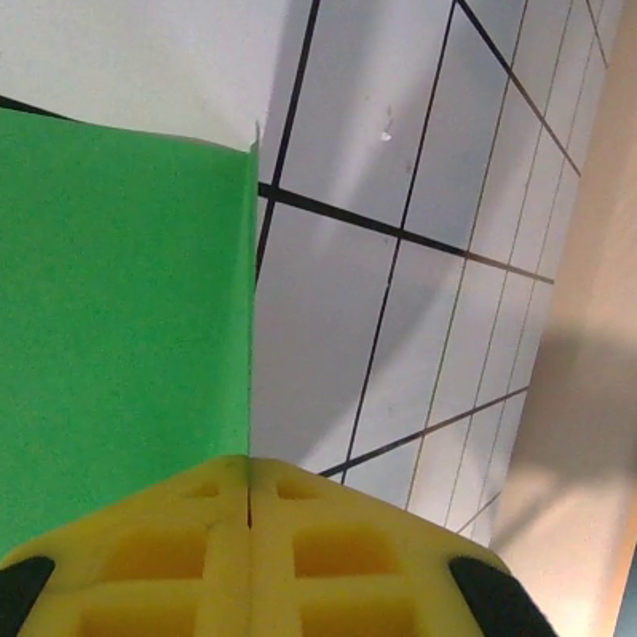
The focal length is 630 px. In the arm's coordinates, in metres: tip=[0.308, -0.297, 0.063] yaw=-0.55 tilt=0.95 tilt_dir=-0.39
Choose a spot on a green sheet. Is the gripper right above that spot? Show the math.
Green sheet: pixel (61, 265)
Spot straight below the gripper: (27, 385)
Offset right in the picture ~ 0.010 m
Offset up in the picture ~ 0.022 m
Picture right, in the arm's axes = (cos(yaw), sin(yaw)) = (cos(-0.55), sin(-0.55)) = (0.853, -0.523)
Picture up, in the arm's axes = (-sin(yaw), cos(yaw)) = (0.523, 0.853)
Move = offset right * picture right + offset up * picture up = 0.010 * (0.853, -0.523) + 0.022 * (0.523, 0.853) = (0.020, 0.014) m
Goal = tip + move = (0.308, -0.297) + (0.020, 0.014) = (0.328, -0.283) m
Distance to move = sqrt(0.020**2 + 0.014**2) = 0.024 m
Lined up (within 0.02 m)? 0.024 >= 0.02, so no
